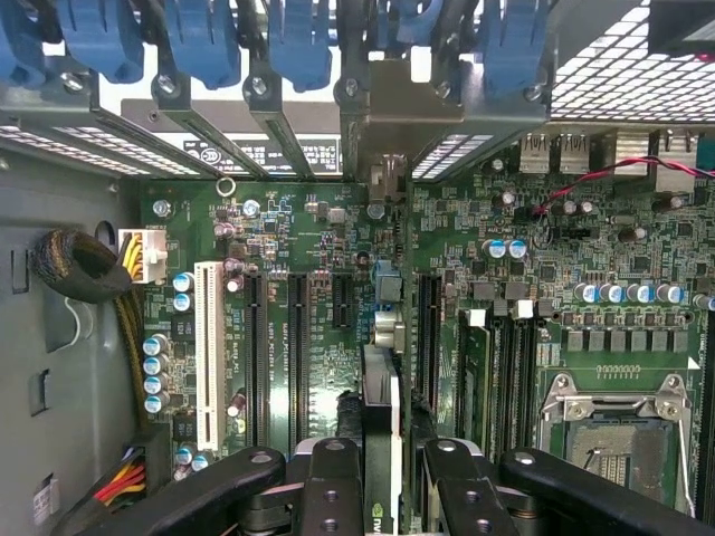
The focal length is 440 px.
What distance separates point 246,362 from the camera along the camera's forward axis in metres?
0.210

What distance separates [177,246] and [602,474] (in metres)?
0.236

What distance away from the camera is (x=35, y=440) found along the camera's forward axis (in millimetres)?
148

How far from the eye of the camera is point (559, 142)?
7.51 inches

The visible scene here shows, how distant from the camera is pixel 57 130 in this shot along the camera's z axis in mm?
111

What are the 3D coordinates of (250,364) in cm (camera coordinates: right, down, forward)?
(-5.0, 4.4, 21.0)

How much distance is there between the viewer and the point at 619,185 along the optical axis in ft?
0.652

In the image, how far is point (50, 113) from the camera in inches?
3.83

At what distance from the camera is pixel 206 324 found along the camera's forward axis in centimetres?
19.8

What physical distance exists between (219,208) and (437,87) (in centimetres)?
13.6

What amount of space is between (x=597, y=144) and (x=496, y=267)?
0.069 meters

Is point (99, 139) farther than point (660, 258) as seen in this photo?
No

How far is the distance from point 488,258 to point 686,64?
0.109m

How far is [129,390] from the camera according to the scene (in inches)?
8.10

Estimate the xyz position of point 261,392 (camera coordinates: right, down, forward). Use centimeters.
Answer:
(-4.5, 5.7, 21.1)

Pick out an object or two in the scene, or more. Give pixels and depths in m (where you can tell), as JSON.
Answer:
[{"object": "blue retention clips", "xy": [296, 38], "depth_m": 0.083}, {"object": "motherboard", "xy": [336, 239], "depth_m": 0.207}, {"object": "gpu", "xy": [380, 391]}, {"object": "processor socket", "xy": [615, 429], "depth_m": 0.215}]

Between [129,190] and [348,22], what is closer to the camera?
[348,22]

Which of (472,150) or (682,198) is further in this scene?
(682,198)
